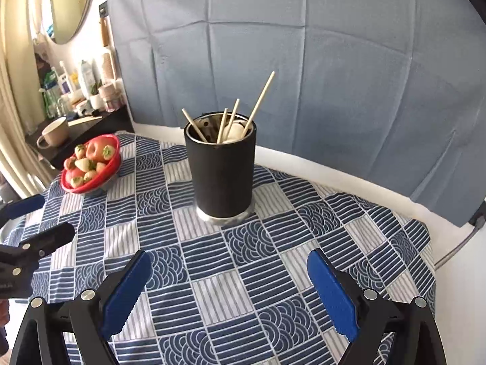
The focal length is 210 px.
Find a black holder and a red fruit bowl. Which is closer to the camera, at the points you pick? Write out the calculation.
Black holder: at (222, 169), depth ≈ 28.6 cm
Red fruit bowl: at (112, 168), depth ≈ 39.2 cm
Depths: 28.6 < 39.2
Answer: black holder
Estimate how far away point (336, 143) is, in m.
0.398
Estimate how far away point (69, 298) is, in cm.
25.4
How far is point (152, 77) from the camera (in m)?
0.508
